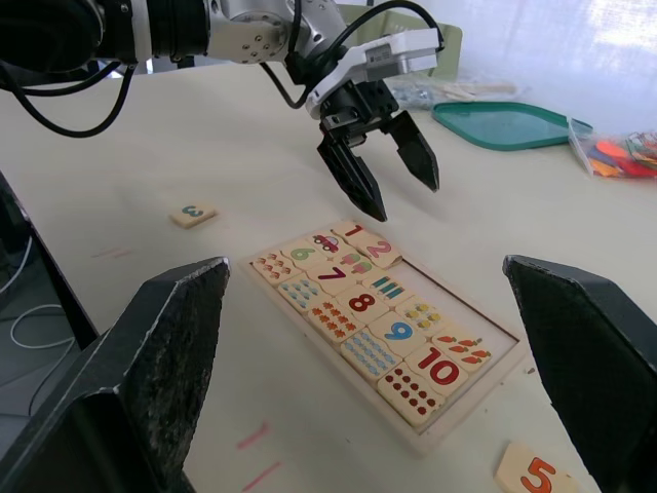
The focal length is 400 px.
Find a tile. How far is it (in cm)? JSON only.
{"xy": [404, 389], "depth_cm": 24.9}
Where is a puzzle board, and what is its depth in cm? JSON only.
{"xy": [414, 346], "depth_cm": 27.7}
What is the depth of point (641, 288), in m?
0.349
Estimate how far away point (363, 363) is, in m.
0.263
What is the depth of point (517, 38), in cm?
79.3
